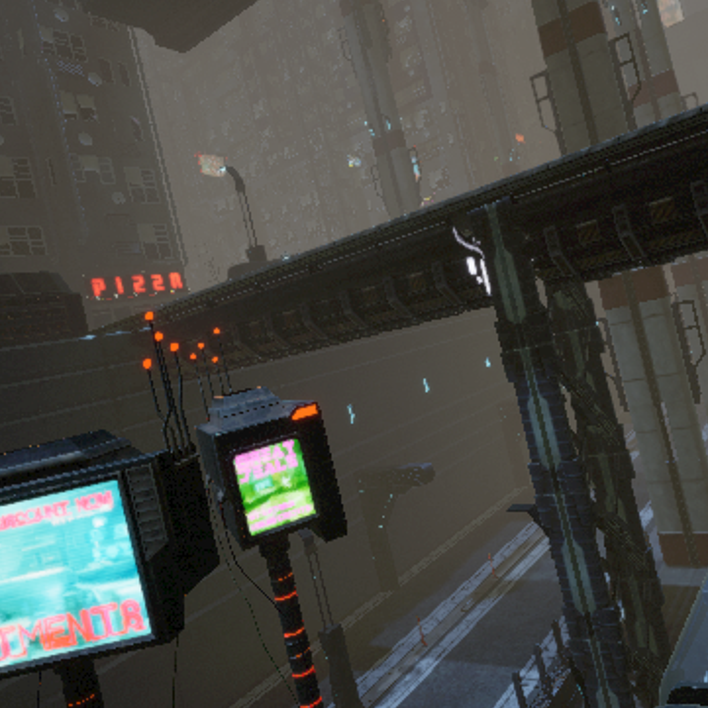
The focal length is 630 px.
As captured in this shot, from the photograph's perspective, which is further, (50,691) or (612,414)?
(50,691)

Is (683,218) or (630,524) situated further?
(630,524)

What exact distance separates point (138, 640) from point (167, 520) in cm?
101

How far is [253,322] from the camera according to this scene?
16.9m

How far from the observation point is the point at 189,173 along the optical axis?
80.6 meters

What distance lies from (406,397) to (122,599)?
2439cm

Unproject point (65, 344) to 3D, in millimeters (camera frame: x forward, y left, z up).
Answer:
(19132, 7765, 369)

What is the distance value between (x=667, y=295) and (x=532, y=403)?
10072 millimetres

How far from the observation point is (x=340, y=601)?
81.8 feet

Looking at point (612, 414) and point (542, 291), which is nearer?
point (612, 414)

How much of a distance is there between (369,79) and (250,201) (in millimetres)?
39474

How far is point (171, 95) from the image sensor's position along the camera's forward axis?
80194mm

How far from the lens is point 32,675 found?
57.2ft

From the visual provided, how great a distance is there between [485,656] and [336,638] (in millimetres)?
4634

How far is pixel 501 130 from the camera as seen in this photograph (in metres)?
51.2

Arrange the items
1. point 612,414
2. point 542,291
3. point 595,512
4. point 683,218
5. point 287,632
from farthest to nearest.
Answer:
point 542,291 → point 612,414 → point 595,512 → point 683,218 → point 287,632

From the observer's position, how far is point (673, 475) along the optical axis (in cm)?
1974

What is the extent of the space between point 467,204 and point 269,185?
64744mm

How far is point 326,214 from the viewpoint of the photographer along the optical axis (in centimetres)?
6581

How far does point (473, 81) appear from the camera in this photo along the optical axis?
6071 cm

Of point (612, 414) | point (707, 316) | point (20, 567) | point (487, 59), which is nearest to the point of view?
point (20, 567)

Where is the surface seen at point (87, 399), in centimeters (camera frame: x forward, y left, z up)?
(1936, 726, -117)

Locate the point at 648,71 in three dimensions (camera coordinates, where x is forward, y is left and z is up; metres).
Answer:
(27.20, -13.99, 13.50)
